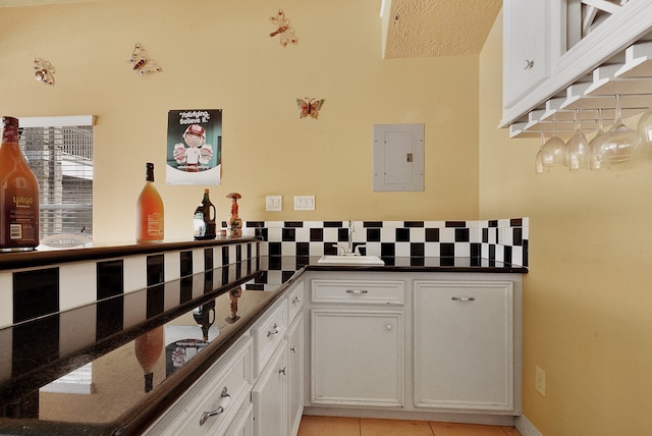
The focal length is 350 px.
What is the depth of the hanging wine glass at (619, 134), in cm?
88.8
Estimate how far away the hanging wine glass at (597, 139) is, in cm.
99.7
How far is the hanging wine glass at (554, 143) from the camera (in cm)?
113.7
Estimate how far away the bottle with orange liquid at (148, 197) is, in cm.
130.2
